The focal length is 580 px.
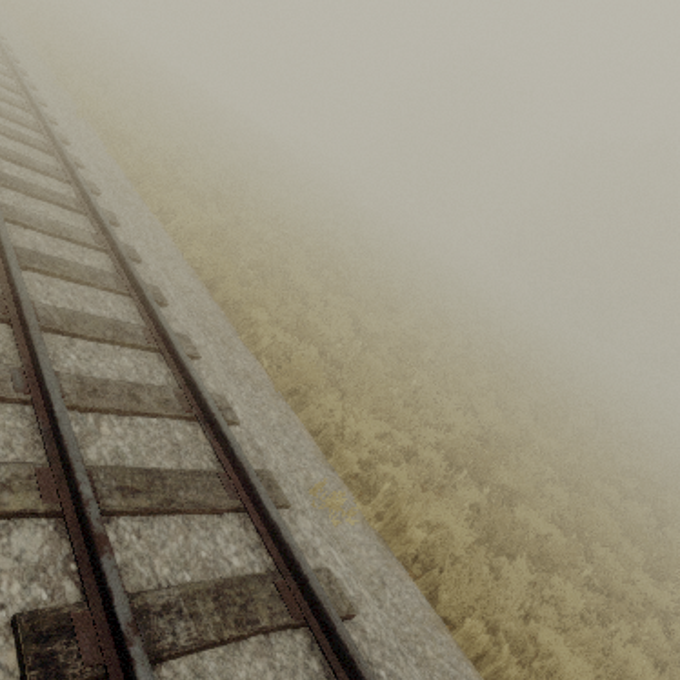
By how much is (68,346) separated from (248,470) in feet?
6.79

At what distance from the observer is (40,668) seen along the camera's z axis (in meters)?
2.98

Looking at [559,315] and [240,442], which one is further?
[559,315]

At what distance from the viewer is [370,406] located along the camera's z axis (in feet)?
31.5

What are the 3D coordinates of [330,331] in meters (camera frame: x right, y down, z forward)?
(-0.20, -0.21, 11.30)

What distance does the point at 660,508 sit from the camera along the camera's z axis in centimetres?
1460

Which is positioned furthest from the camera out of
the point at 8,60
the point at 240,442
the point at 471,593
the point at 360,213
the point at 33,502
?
the point at 360,213

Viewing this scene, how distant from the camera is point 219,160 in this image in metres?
21.2

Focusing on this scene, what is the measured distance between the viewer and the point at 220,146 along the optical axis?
23.2 m

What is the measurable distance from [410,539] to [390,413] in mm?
3587

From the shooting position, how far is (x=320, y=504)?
238 inches

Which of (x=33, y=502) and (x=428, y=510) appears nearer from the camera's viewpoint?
(x=33, y=502)

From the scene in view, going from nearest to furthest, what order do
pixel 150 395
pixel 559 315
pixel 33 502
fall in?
pixel 33 502 < pixel 150 395 < pixel 559 315

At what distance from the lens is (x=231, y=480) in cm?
510

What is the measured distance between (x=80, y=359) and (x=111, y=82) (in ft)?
67.3

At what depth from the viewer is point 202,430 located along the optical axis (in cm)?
549

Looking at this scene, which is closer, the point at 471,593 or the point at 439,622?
the point at 439,622

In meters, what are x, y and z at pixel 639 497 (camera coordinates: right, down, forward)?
(7.33, 3.78, 14.88)

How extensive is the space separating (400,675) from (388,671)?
124 mm

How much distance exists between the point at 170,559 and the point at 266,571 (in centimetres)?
82

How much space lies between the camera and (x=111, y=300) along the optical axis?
661 cm
